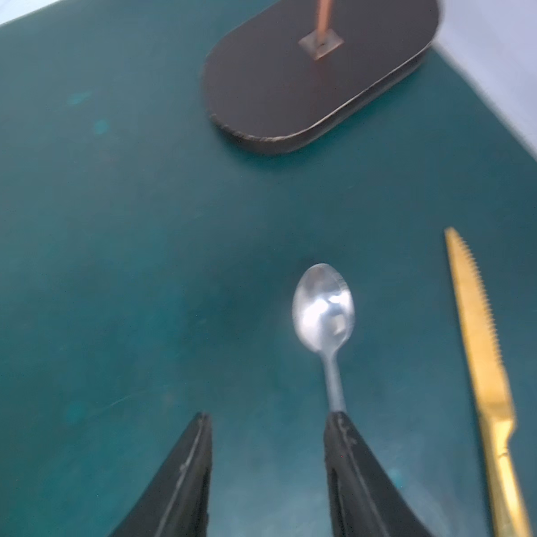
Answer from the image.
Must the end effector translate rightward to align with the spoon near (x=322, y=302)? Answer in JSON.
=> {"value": true}
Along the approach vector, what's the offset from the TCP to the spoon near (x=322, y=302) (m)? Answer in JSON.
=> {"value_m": 0.124}
